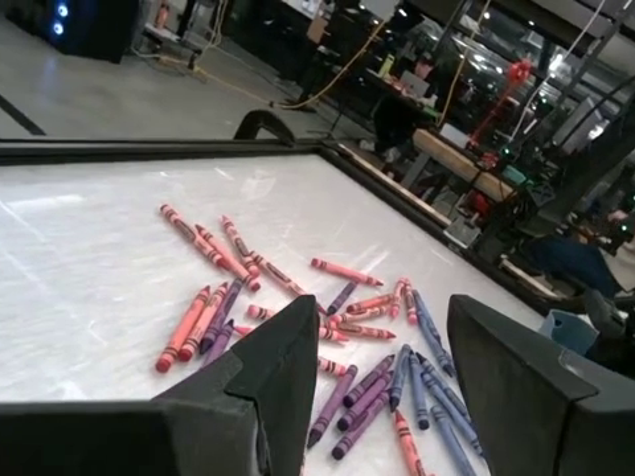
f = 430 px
**Question:** Which of these is closer to the viewer: point (x=443, y=385) or point (x=506, y=280)?
**Answer:** Point (x=443, y=385)

**Question:** Estimate how far from the lens point (x=323, y=53) is. In centimeters, please.
**Answer:** 317.2 centimeters

**Question:** Range to point (x=368, y=335), in centimeters?
**Answer:** 38.1 centimeters

**Question:** Can you tell if point (x=467, y=169) is closer to the camera than point (x=408, y=82)?
**Answer:** Yep

**Question:** how far is it point (x=408, y=82) to point (x=368, y=335)
In centimeters, please.
**Answer:** 276.9 centimeters

